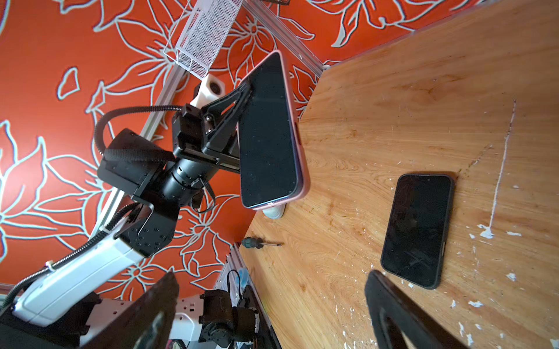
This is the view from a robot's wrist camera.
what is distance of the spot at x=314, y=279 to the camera 0.408 m
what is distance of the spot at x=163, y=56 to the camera 0.589 m
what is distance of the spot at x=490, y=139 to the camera 0.266 m
